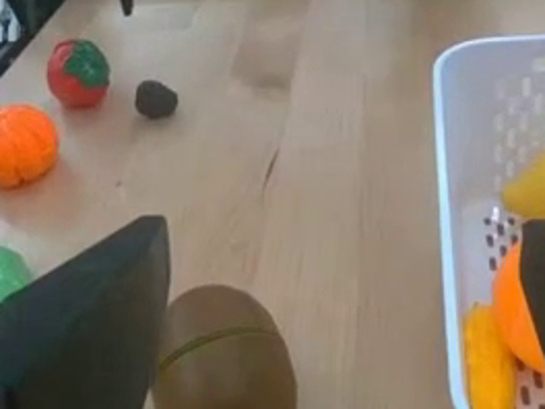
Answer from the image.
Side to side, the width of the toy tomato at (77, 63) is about 0.038m.
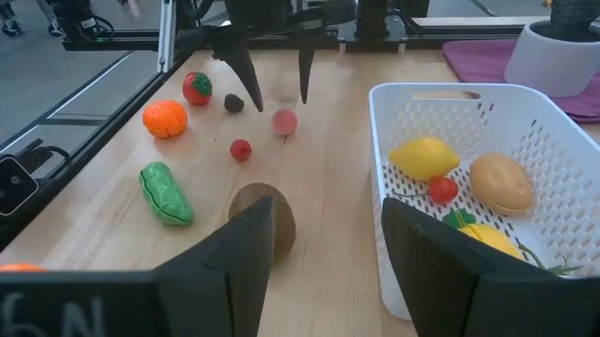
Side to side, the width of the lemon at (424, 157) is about 0.049m.
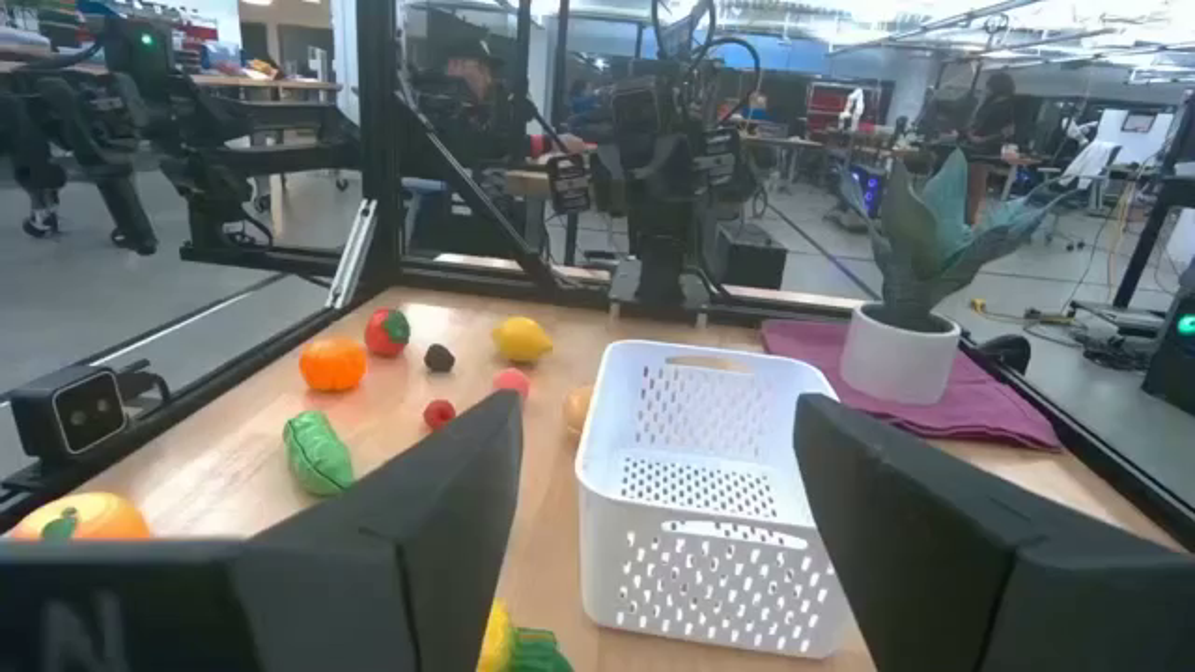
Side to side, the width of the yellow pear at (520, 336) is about 0.046m.
